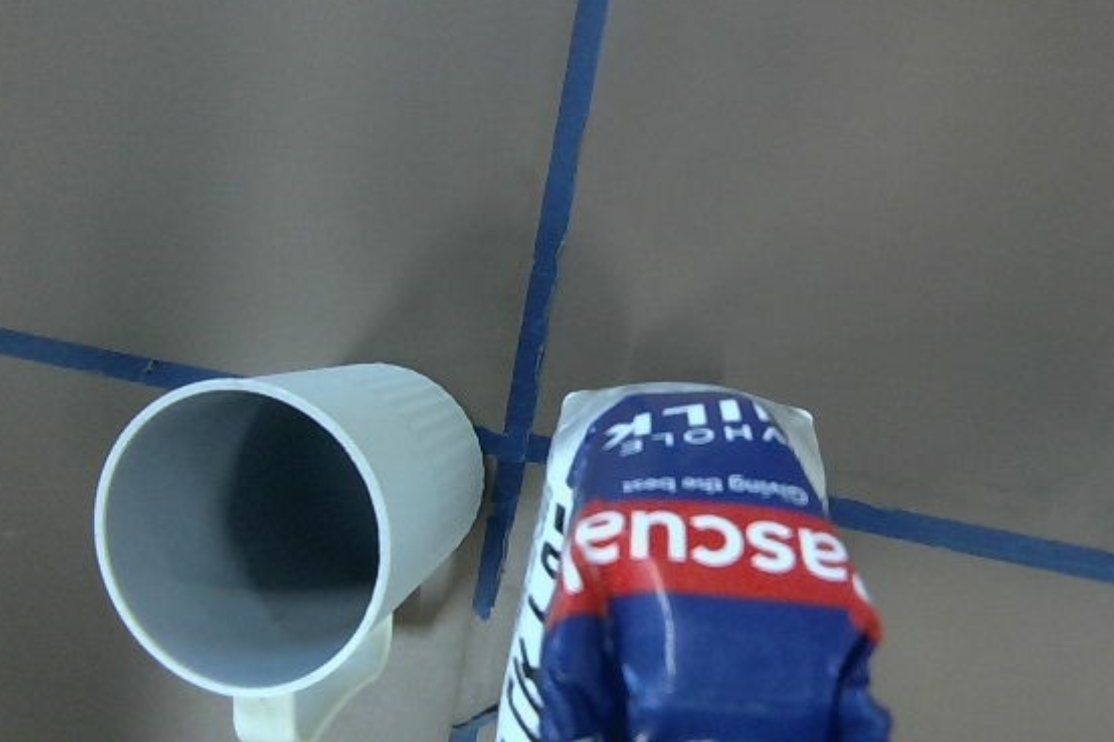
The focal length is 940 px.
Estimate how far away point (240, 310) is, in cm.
33.4
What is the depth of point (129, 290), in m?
0.34
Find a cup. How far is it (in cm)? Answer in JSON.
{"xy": [278, 509], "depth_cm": 31.8}
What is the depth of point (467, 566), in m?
0.33
